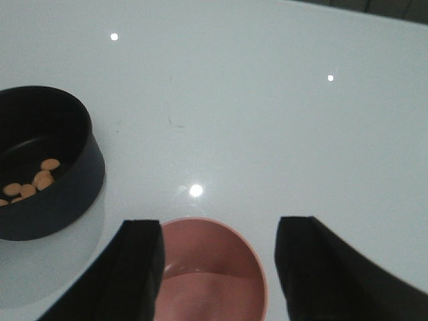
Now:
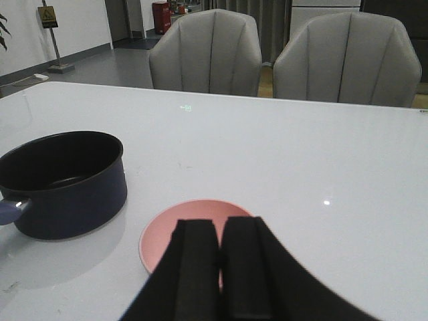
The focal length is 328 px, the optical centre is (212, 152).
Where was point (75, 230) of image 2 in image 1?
[42, 233]
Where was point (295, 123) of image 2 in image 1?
[316, 56]
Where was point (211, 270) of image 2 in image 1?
on the gripper
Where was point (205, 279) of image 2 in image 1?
on the gripper
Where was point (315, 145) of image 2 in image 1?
[337, 97]
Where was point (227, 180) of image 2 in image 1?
[226, 153]
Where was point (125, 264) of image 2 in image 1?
hidden
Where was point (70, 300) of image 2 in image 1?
out of view
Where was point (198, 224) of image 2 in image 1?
on the gripper
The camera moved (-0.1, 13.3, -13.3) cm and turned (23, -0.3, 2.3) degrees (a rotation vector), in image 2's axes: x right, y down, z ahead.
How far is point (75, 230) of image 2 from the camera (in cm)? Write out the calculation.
Match in image 1: (42, 233)
Lens distortion: small
With the camera's turn undone = (42, 233) rotated by (-23, 0.3, -2.3) degrees = (14, 407)
Shift in y = 407 − 230 = 177 px
Pixels from centre = 407 − 152 = 255 px
Depth = (focal length × move down − pixels from centre × move ahead) / shift = (328 × 13.3 − 255 × (-13.3)) / 177 = (4362.4 − (-3391.5)) / 177 = 7753.9 / 177 = 43.8 cm
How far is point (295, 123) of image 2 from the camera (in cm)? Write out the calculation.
Match in image 1: (316, 56)
Lens distortion: small
With the camera's turn undone = (316, 56) rotated by (-23, 0.3, -2.3) degrees = (313, 186)
Shift in y = 186 − 123 = 63 px
Pixels from centre = 186 − 152 = 34 px
Depth = (focal length × move down − pixels from centre × move ahead) / shift = (328 × 13.3 − 34 × (-13.3)) / 63 = (4362.4 − (-452.2)) / 63 = 4814.6 / 63 = 76.4 cm
